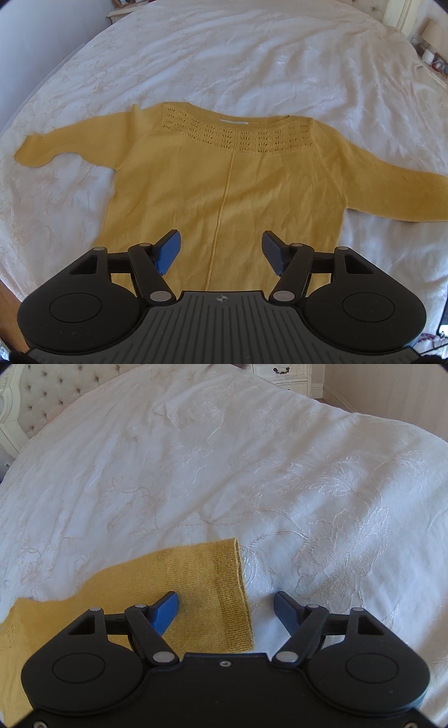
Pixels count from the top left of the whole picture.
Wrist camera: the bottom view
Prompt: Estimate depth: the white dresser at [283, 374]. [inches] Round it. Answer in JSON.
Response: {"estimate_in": 36}

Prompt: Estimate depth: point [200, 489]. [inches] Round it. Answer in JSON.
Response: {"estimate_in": 11}

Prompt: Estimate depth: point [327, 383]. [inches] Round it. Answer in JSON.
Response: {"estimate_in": 47}

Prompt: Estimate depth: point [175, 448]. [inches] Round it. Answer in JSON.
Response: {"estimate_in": 14}

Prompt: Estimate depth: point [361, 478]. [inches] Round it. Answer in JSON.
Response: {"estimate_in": 6}

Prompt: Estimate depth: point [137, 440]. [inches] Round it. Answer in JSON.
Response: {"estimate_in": 16}

